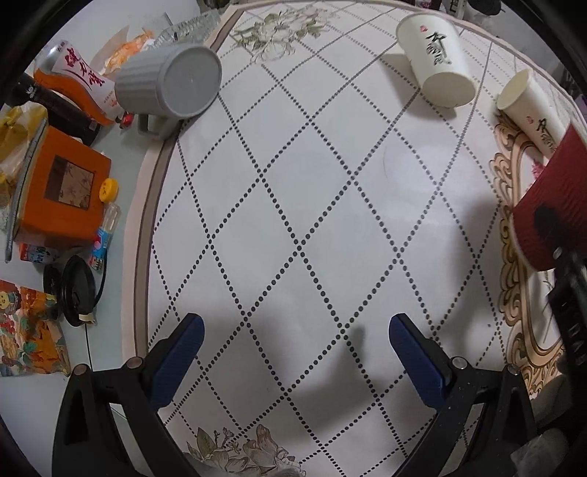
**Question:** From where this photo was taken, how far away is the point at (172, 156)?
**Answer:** 7.1 in

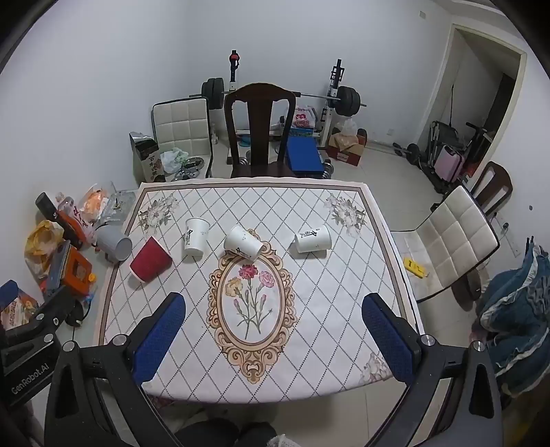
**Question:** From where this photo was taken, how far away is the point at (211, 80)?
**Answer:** 57.6 in

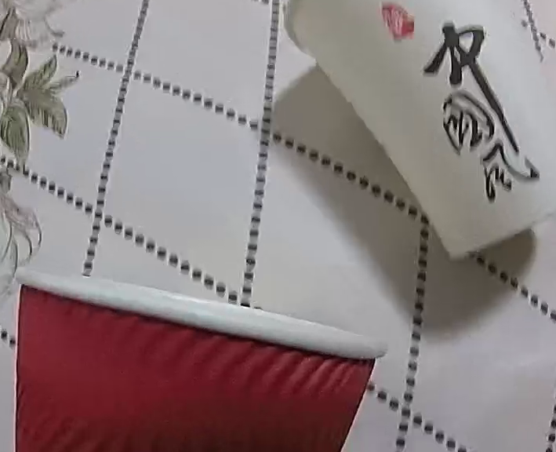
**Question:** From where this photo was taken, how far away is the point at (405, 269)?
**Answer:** 6.1 in

